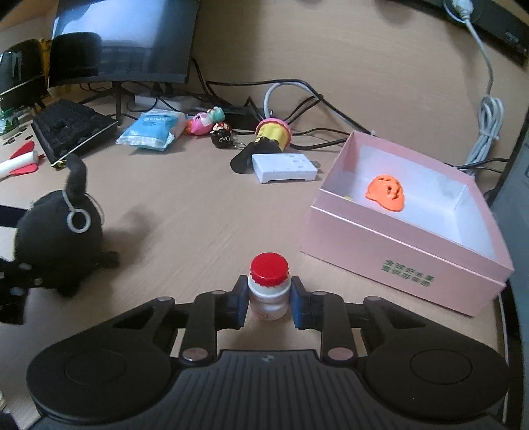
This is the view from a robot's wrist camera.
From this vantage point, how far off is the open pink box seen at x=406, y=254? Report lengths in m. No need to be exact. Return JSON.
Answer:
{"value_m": 0.17}
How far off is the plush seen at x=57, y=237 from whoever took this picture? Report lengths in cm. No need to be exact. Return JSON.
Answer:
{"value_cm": 12}
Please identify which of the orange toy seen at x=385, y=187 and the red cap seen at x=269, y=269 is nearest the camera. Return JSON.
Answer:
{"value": "red cap"}
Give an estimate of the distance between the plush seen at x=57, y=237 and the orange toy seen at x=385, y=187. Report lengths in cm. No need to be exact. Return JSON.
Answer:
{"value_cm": 35}
